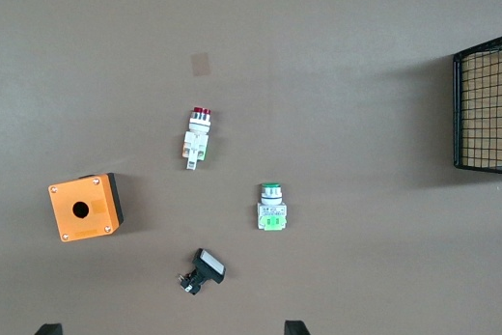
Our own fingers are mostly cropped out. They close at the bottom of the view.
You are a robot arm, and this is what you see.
1. How far forward until the jaws are level with the orange box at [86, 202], in cm?
32.4cm
2. What translation, sideways and vertical only, points the jaws at the orange box, in cm?
Left by 13.8cm; up by 1.7cm
